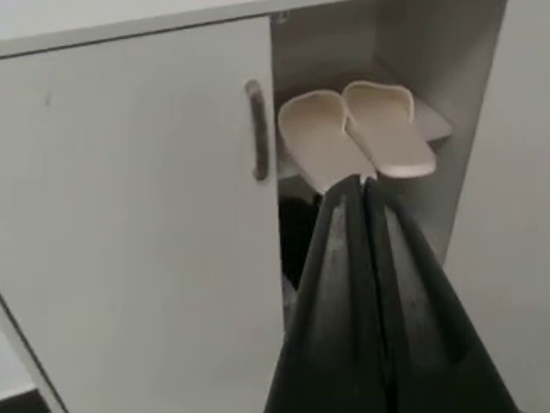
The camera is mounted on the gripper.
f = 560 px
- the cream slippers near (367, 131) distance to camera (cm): 66.4
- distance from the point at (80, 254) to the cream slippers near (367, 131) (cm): 34.9
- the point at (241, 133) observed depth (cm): 49.7
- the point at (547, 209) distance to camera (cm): 64.4
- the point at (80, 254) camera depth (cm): 51.3
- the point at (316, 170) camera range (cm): 61.3
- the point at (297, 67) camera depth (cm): 83.2
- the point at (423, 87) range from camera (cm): 75.5
